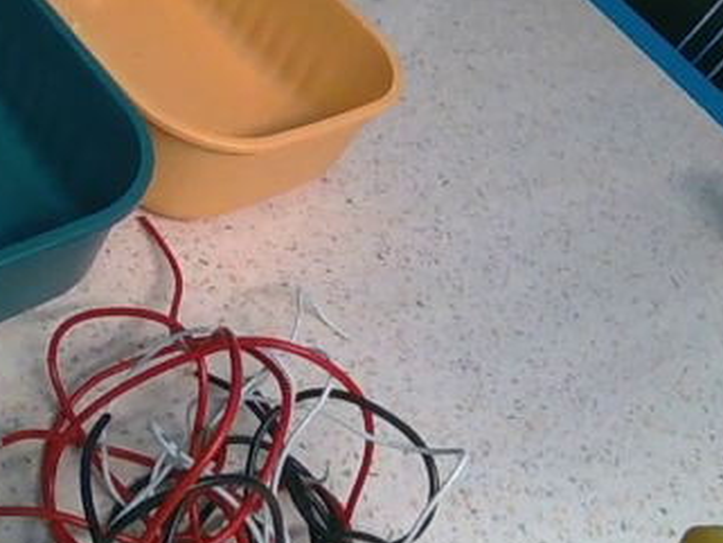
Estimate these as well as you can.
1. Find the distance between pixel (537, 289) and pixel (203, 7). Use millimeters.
Approximately 249 millimetres
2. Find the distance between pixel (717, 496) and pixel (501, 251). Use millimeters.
Approximately 158 millimetres
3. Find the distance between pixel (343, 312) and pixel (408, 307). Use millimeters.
Approximately 38 millimetres
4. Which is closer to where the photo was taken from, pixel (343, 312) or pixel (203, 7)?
Pixel (343, 312)
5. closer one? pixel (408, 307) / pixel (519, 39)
Pixel (408, 307)
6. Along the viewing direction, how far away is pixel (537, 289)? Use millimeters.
Approximately 491 millimetres
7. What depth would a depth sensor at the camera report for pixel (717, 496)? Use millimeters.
Approximately 450 millimetres
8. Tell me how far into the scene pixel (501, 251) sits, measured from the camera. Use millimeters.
Approximately 499 millimetres
